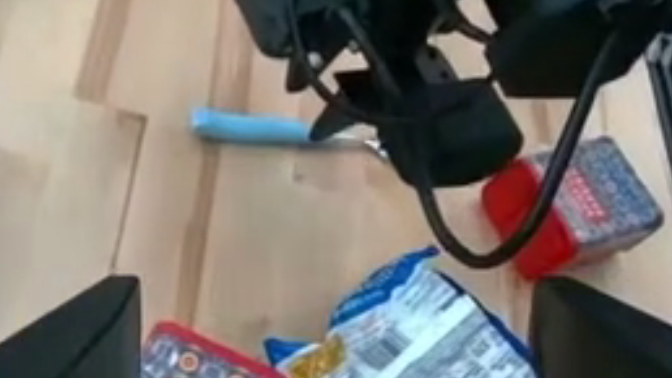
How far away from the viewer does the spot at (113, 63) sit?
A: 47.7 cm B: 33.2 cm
A
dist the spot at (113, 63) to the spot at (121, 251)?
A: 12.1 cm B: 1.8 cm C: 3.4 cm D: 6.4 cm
A
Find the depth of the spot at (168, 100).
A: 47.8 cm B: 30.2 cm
A
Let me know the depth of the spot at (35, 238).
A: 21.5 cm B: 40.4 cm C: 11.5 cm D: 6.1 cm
B
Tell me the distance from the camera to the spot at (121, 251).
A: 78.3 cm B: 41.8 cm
B
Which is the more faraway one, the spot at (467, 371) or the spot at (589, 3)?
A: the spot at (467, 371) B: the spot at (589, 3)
A
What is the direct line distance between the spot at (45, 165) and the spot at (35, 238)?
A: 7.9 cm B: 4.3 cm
B
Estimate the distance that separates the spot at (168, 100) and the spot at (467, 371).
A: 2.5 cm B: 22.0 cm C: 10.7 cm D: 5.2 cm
B
